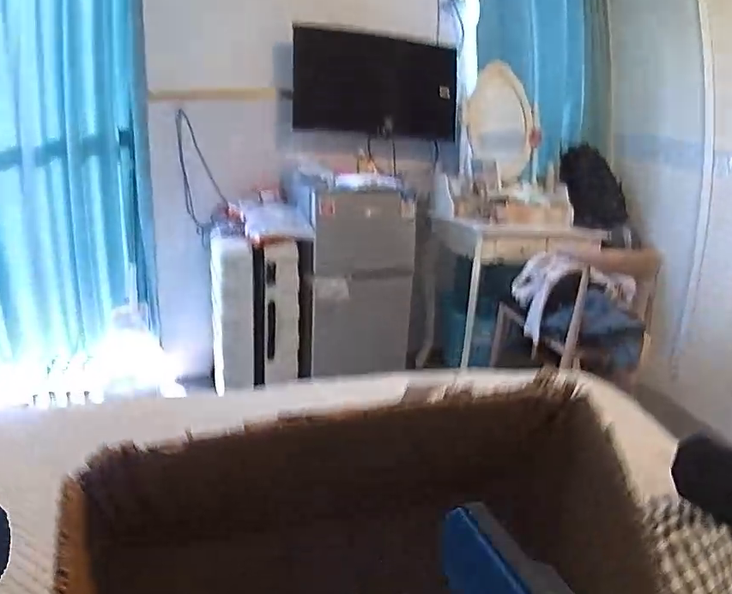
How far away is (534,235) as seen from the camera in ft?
6.545

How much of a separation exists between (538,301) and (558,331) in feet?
0.410

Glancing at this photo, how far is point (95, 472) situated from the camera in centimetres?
18.8

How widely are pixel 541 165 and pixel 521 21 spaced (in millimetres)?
687

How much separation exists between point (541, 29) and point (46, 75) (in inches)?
85.49

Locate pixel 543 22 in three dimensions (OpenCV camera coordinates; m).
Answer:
(0.936, -1.312, 2.225)

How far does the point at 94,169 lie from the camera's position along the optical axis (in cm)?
179.4

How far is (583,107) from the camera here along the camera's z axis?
240.0 centimetres

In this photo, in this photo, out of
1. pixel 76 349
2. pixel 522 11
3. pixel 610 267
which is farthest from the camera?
pixel 522 11

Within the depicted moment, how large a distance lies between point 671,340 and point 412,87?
1639 millimetres

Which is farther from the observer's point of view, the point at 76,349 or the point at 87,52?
the point at 76,349

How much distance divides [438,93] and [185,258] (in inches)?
49.11

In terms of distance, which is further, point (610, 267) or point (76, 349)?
point (76, 349)

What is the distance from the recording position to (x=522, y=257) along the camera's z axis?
6.503ft

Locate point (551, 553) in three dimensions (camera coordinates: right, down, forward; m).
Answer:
(0.121, 0.146, 0.280)

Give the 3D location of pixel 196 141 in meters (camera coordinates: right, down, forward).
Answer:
(-0.606, -0.593, 1.851)

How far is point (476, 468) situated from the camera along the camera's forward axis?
0.314 m

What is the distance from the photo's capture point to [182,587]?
271mm

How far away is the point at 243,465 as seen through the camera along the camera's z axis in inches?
8.92

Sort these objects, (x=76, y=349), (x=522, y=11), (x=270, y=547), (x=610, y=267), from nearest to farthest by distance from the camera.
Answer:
(x=270, y=547), (x=610, y=267), (x=76, y=349), (x=522, y=11)

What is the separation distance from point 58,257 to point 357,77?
54.04 inches

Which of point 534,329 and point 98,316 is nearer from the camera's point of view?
point 534,329

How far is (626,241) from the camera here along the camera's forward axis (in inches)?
87.23
